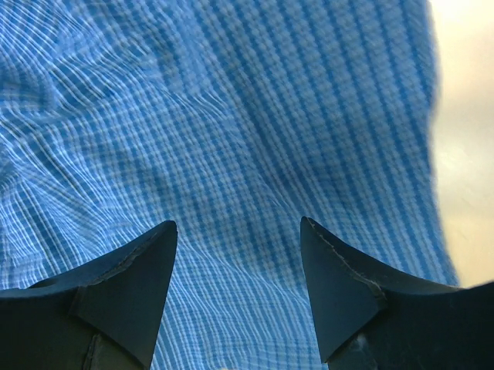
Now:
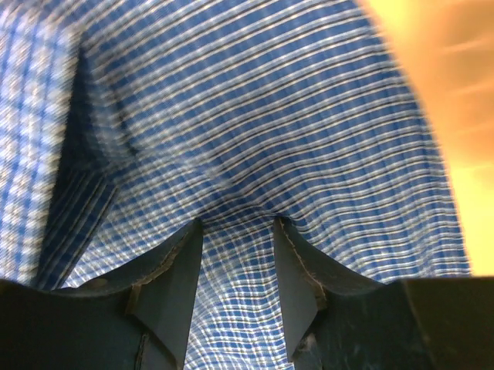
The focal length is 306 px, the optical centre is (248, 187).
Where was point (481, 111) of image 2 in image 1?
out of view
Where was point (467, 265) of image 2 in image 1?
out of view
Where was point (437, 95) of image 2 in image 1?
out of view
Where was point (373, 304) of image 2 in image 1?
on the gripper
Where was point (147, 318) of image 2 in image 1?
on the gripper
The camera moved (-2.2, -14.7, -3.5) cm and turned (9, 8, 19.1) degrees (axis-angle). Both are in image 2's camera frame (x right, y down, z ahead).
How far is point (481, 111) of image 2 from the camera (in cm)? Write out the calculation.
Same point in image 1: out of view, so can't triangulate
Depth ≈ 13.1 cm
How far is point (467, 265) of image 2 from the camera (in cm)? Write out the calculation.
Same point in image 1: out of view, so can't triangulate
Depth ≈ 15.7 cm
